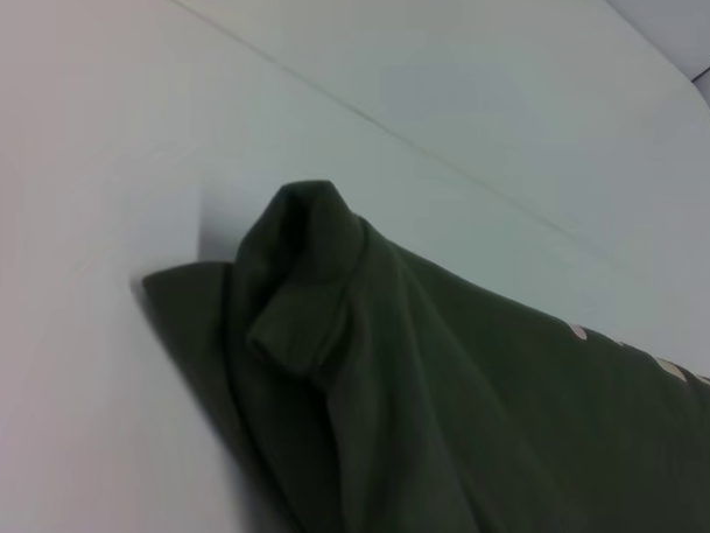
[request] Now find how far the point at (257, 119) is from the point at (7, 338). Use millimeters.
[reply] 149
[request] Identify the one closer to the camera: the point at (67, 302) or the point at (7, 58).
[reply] point at (67, 302)
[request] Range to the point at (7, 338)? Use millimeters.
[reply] 170
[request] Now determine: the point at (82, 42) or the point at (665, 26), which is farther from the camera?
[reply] point at (665, 26)
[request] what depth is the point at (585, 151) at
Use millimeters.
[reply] 568
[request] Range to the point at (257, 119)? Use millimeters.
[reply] 291
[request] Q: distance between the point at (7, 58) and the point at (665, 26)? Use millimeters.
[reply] 1008
